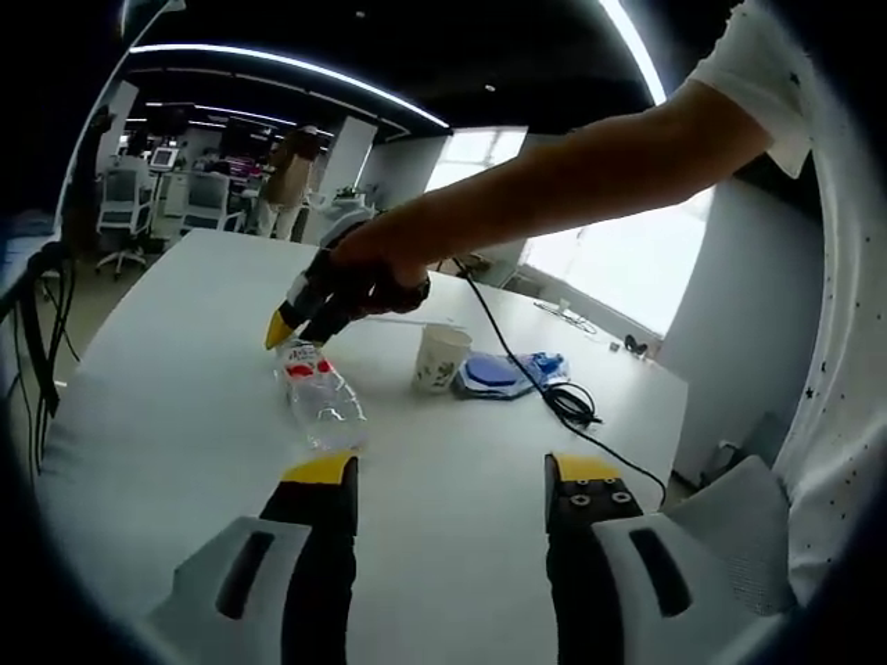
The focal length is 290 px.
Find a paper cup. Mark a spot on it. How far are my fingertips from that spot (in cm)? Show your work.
Where the fingertips would meet: pixel (445, 441), depth ≈ 12.4 cm
Paper cup: pixel (445, 347), depth ≈ 36.4 cm
Forward = object depth - fingertip depth = 36.4 - 12.4 = 24.0 cm
Right of the fingertips ≈ -0.5 cm
Down from the fingertips ≈ -2.8 cm
Total distance = √(forward² + right² + down²) = √(24.0² + (-0.5)² + (-2.8)²) = 24.2 cm
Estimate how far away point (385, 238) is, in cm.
24.6
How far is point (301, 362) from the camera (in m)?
0.247
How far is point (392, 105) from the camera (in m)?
4.149
